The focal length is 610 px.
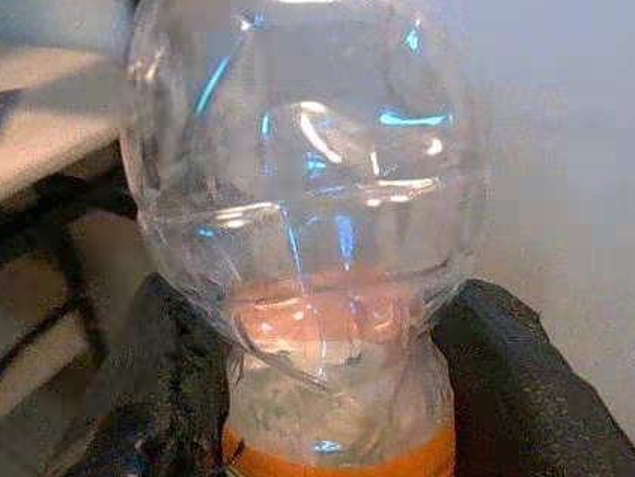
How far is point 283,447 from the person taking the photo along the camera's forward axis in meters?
0.066

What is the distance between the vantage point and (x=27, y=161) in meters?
0.439

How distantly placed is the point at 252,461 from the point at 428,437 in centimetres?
2.0

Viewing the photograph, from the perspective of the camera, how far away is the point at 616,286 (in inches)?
20.24

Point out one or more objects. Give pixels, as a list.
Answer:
- clear plastic bottle (309, 233)

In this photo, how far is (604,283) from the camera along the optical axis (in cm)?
51.8

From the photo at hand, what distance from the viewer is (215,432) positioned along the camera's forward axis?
65 millimetres

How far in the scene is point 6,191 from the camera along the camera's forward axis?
1.390ft

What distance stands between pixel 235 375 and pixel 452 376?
2.6 cm

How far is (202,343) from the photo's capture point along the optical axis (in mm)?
72

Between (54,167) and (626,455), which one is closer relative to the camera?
(626,455)

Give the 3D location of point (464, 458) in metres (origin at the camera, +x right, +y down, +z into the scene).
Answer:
(0.017, 0.025, 0.071)

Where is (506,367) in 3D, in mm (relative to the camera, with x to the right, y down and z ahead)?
(21, 14, 68)

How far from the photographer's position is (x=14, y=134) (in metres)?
0.478
